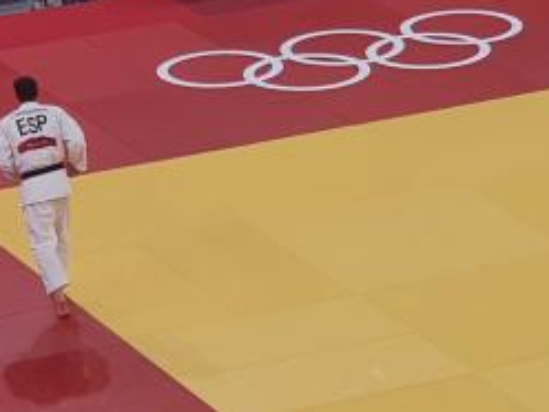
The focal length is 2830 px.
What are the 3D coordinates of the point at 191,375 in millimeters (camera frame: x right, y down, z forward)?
(-677, 1381, 23067)

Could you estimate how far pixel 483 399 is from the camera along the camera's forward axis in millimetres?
22385

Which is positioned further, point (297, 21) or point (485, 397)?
point (297, 21)

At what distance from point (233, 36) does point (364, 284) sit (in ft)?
24.2

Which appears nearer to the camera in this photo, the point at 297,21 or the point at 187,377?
the point at 187,377

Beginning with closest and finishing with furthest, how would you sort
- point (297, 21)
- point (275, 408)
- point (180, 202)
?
point (275, 408) → point (180, 202) → point (297, 21)

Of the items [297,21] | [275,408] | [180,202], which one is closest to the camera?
[275,408]

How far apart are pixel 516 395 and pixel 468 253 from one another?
2.95 meters

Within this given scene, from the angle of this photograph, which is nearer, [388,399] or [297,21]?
[388,399]

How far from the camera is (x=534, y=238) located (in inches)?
1001

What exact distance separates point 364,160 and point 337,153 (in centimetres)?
33

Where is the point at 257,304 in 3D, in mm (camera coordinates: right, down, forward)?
(-143, 846, 24309)

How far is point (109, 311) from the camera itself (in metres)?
24.3

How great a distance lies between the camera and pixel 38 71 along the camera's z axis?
30.4 meters

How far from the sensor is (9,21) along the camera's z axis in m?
32.3

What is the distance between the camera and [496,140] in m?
27.8

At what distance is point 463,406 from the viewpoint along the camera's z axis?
22289mm

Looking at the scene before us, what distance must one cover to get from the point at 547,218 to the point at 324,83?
4.58m

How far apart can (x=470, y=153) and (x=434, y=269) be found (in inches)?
113

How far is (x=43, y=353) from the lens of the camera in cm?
2352

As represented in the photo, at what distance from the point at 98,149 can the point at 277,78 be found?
9.03 ft

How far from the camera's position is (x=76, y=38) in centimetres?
3154

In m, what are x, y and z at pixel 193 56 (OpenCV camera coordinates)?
(-0.88, -1.63, 30.83)
